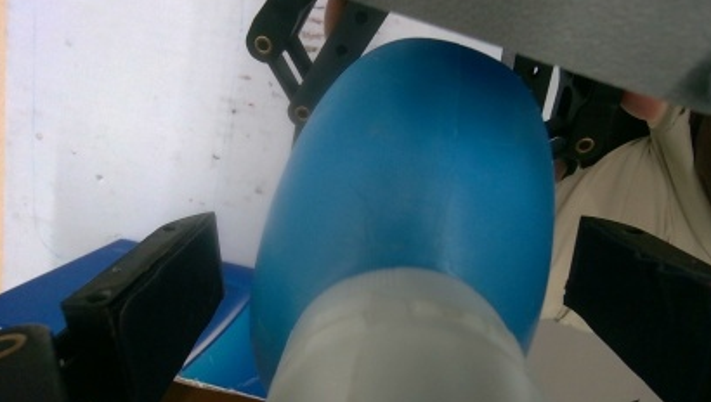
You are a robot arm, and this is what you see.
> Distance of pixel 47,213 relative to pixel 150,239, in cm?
Around 39.4 centimeters
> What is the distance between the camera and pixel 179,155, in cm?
Around 35.7 centimeters
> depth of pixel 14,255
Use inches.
Around 15.2 inches
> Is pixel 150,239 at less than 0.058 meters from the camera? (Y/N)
N
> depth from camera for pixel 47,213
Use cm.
Around 37.5 centimeters
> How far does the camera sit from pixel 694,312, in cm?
Around 6.3 centimeters
